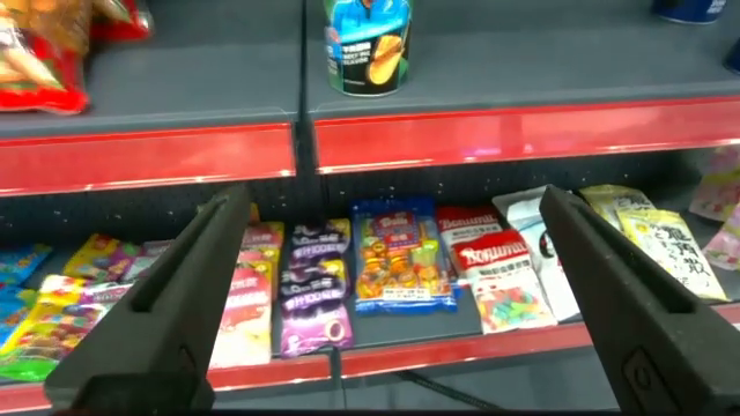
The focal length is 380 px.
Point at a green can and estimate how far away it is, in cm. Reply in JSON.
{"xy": [368, 28], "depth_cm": 25.0}
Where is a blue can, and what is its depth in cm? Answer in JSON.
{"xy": [733, 58], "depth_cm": 32.8}
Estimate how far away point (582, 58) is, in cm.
34.0
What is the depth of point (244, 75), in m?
0.308
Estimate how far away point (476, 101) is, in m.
0.279
